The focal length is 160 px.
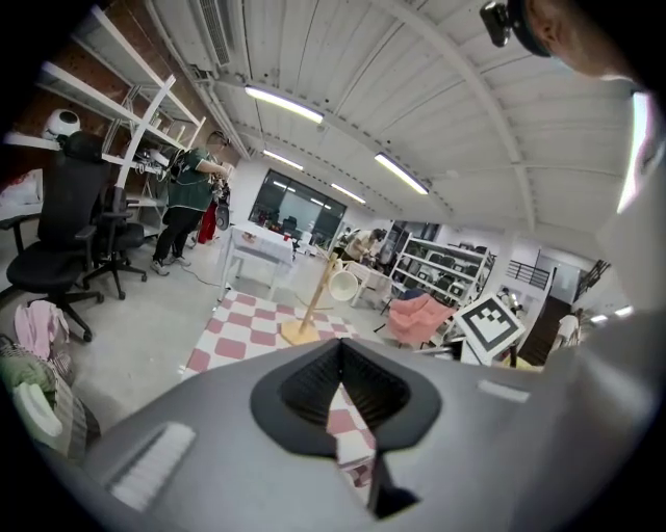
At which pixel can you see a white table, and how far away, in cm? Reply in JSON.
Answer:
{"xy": [261, 249], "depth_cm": 133.7}

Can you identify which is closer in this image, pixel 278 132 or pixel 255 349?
pixel 255 349

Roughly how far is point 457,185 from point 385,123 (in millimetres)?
1695

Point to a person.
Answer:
[186, 203]

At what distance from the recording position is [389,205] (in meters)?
4.588

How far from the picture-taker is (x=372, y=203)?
14.899ft

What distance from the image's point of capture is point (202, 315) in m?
1.118

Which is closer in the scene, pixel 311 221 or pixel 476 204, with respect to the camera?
pixel 476 204

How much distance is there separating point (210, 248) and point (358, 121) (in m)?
3.322

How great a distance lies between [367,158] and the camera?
9.414 ft

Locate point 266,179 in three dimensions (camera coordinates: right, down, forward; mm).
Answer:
(-2212, -2831, 4575)

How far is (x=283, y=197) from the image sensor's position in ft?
15.577

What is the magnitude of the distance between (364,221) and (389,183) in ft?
5.451

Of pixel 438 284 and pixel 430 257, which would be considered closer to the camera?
pixel 438 284

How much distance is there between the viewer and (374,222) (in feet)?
16.520

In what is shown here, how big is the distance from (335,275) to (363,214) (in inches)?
190.22

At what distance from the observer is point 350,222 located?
16.256 ft

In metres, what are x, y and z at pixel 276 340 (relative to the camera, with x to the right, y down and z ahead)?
(-0.192, 0.252, 0.476)

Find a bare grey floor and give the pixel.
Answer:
[135, 347]

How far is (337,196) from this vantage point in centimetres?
471.7
